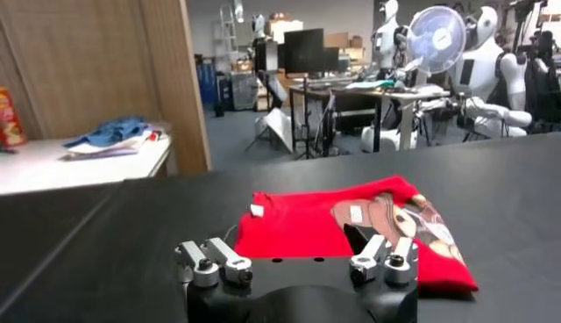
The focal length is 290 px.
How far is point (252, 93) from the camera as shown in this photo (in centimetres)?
609.5

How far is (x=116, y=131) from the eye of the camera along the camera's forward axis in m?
0.902

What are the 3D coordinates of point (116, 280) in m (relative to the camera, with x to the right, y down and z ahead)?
(-0.203, 0.144, 0.350)

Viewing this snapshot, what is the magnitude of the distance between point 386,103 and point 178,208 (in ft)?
9.991

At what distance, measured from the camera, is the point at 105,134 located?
0.911 m

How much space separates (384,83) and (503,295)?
185.0 cm

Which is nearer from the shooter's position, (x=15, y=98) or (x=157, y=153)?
(x=157, y=153)

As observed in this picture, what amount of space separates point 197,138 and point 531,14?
2639mm

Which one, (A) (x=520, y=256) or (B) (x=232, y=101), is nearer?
(A) (x=520, y=256)

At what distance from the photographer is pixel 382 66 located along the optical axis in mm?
2918

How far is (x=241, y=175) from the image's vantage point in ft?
2.117

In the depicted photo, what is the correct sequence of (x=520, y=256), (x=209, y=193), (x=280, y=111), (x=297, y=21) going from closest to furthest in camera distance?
(x=520, y=256) < (x=209, y=193) < (x=280, y=111) < (x=297, y=21)

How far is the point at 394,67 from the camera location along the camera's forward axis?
9.450ft

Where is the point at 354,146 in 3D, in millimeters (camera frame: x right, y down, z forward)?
(900, -201, 3530)

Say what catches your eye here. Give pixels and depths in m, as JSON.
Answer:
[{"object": "clothes", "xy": [333, 224], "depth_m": 0.367}]

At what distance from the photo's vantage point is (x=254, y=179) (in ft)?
2.053

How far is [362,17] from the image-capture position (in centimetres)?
608.2

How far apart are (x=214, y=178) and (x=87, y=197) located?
0.256 m
